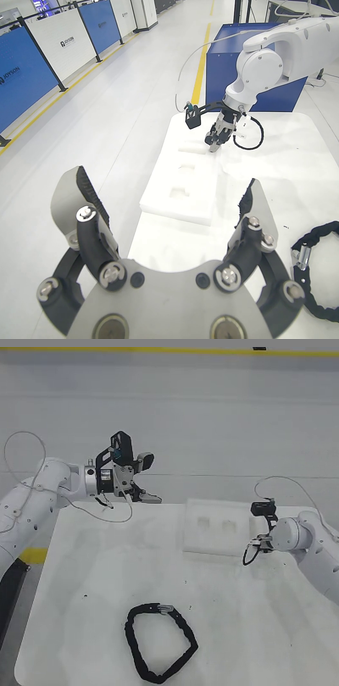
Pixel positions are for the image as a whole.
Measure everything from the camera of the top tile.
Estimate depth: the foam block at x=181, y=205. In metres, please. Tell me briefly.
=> Seen from the camera, the foam block at x=181, y=205 lies at a depth of 0.416 metres.
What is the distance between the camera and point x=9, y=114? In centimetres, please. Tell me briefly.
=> From the lens, point x=9, y=114 is about 216.3 centimetres away.
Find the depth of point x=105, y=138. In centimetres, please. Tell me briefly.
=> The range from the camera to point x=105, y=138 is 175.3 centimetres.
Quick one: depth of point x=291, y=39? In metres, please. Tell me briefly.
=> The range from the camera to point x=291, y=39 is 0.254 metres.
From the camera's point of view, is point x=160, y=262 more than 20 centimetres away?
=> yes
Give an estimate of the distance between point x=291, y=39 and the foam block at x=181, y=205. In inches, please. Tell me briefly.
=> As the crow flies, point x=291, y=39 to the foam block at x=181, y=205 is 16.4 inches.
